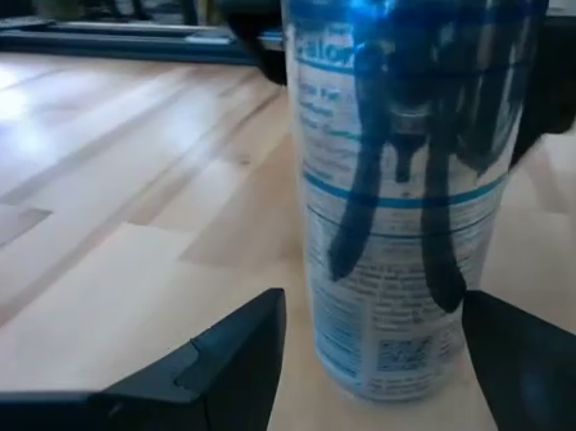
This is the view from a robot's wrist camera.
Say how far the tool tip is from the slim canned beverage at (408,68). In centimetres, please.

6.1

